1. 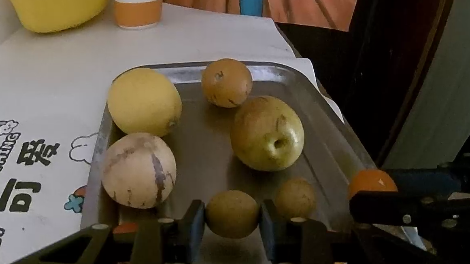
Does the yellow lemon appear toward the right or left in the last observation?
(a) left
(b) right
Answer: (a)
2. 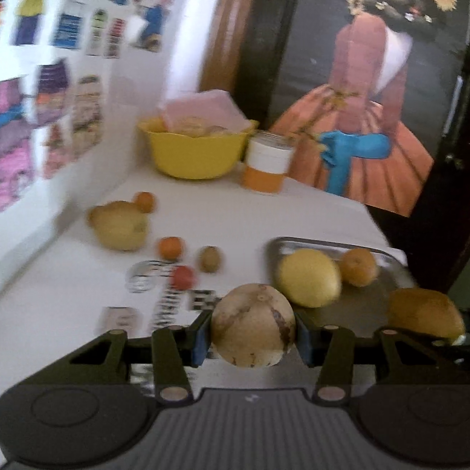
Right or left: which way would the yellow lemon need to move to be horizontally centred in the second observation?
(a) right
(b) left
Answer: (b)
